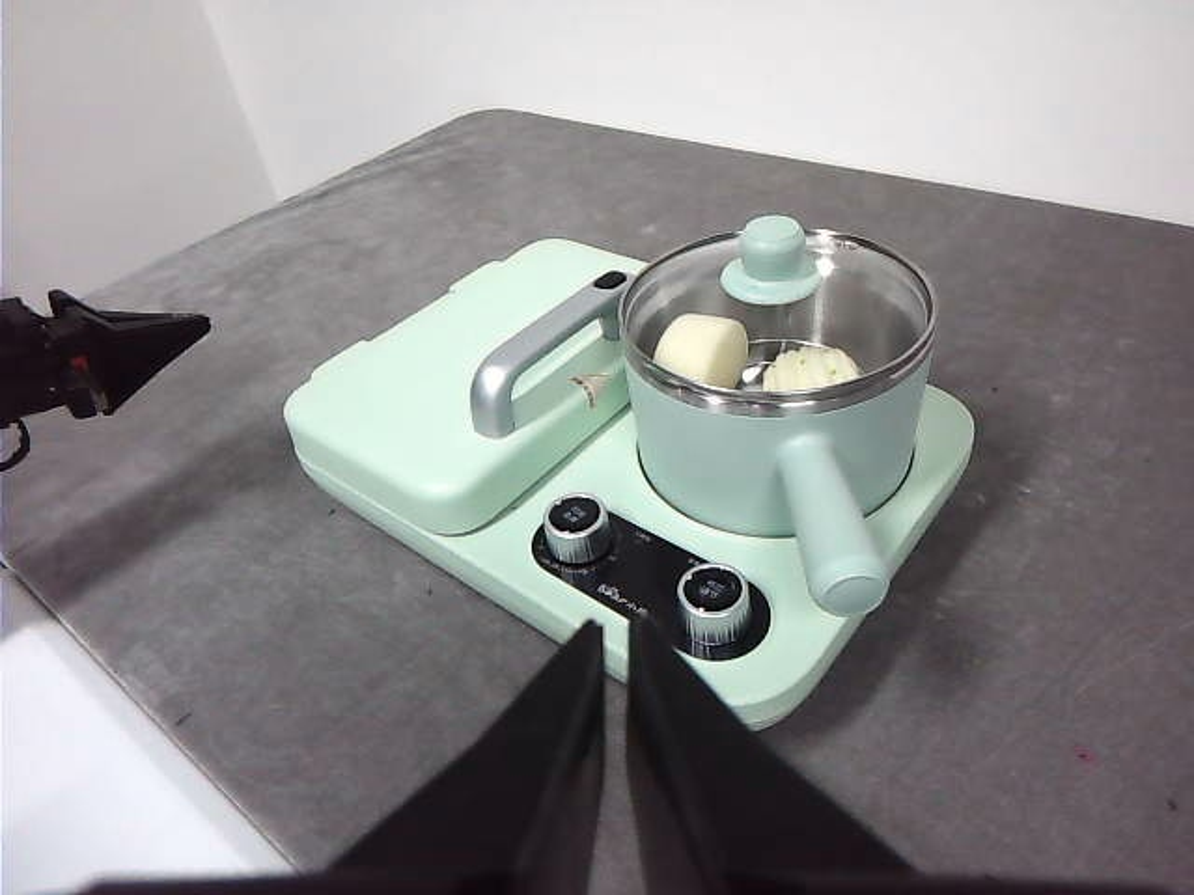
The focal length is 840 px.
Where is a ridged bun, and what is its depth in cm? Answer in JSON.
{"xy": [812, 370], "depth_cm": 42.5}
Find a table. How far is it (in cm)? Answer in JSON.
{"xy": [1043, 616], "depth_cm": 43.6}
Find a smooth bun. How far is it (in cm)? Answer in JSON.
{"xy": [698, 351], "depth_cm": 44.4}
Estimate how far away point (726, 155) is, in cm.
93.0
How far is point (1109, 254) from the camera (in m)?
0.684
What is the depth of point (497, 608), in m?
0.483
